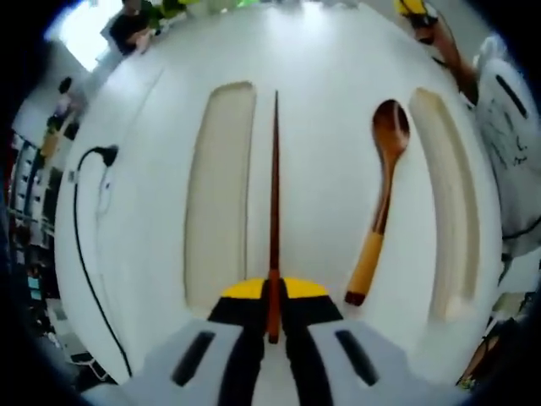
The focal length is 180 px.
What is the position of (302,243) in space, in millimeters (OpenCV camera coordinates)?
(20, 30, 126)

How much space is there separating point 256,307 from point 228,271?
56mm

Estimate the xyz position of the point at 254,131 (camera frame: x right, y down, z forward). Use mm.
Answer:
(-19, -65, 154)

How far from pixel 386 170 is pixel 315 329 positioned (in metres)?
0.12

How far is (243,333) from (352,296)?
0.274 feet

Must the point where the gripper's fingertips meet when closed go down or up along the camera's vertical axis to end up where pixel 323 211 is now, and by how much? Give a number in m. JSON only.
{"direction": "up", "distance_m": 0.044}

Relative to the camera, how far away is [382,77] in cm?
15.3

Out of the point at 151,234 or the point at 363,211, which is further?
the point at 151,234

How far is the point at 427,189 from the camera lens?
118 mm

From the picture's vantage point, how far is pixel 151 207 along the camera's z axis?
15.4cm

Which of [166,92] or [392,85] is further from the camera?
[166,92]

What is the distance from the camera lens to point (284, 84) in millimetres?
165

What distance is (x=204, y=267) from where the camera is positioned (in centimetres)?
13.2

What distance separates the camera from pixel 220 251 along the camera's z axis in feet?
0.44

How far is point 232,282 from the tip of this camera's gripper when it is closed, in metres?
0.03

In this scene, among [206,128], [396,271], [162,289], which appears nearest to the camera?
[396,271]

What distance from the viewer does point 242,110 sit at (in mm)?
162

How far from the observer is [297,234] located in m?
0.13

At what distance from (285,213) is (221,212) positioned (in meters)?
0.05

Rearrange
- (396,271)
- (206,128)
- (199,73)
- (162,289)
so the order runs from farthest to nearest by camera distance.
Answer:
(199,73), (206,128), (162,289), (396,271)

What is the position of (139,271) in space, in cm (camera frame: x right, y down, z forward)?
(-15.0, 7.6, 14.1)

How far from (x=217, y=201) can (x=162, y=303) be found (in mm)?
122

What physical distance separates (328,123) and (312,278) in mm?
132

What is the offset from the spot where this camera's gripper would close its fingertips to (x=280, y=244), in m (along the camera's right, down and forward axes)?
(0.006, -0.019, 0.004)

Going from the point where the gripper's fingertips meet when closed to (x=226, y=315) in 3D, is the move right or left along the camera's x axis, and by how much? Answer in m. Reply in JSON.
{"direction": "left", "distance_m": 0.022}

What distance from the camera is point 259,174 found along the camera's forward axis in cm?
14.3

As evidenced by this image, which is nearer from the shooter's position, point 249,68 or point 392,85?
point 392,85
